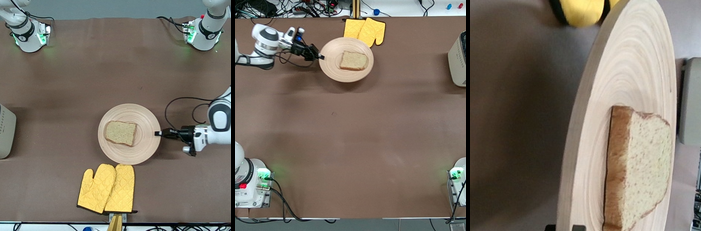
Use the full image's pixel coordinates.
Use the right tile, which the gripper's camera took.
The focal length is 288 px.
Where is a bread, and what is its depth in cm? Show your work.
Location: (637, 167)
Opposite edges: (634, 226), (643, 112)
Apparent size = √((643 − 634)² + (226 − 112)²) = 114 px
True size ≈ 10.3 cm
Distance from the camera = focal length × true size / apparent size = 288 × 10.3 / 114 = 26.0 cm
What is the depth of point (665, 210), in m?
0.37
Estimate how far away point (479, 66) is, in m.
0.19
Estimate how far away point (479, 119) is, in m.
0.20
